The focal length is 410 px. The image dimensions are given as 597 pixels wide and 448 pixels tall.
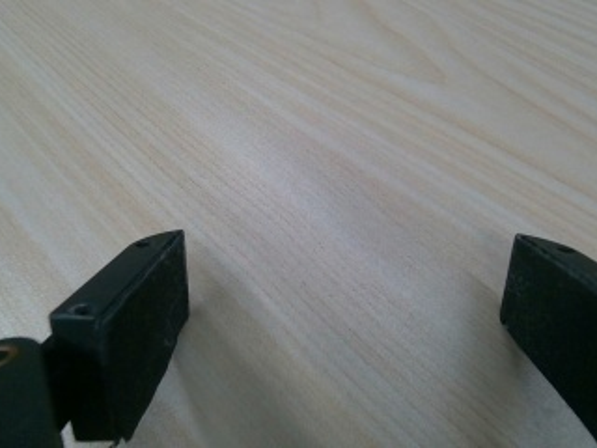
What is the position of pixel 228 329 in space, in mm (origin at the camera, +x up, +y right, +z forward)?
(-26, -18, 102)

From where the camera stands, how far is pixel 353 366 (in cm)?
9.8

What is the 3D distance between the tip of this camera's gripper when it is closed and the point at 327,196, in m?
0.017

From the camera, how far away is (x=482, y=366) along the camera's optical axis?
9.7 cm

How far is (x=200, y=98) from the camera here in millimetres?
140

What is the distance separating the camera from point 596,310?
65 mm

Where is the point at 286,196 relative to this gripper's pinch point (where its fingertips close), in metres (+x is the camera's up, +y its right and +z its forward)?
(0.014, -0.014, 0.008)

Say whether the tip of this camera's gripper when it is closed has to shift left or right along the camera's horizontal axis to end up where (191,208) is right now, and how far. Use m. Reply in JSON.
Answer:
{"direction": "left", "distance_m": 0.042}

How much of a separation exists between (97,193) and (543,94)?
0.152m

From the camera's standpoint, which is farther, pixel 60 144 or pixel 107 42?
pixel 107 42

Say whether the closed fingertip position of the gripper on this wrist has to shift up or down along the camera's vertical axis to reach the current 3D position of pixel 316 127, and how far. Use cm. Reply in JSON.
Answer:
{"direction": "up", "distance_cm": 3.8}

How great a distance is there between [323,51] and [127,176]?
83mm

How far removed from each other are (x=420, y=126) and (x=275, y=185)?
5.3 centimetres

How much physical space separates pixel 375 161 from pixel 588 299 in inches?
2.84

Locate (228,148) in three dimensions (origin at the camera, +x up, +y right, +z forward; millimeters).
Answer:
(24, -22, 129)

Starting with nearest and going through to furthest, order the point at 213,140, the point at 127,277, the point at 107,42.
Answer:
the point at 127,277 < the point at 213,140 < the point at 107,42

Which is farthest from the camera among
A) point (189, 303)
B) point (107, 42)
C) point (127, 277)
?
point (107, 42)

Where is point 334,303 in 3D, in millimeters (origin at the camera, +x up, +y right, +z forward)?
(-20, 9, 105)

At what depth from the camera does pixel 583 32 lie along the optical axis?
0.509 feet

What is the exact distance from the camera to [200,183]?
0.123 meters

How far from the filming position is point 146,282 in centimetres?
6.6

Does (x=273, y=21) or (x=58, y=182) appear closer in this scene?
(x=58, y=182)

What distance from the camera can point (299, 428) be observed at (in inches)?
3.60

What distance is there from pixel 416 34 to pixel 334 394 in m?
0.133

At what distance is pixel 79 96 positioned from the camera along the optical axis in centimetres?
14.1

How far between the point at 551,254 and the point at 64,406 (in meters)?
0.086

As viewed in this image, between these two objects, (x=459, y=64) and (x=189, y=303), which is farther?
(x=459, y=64)
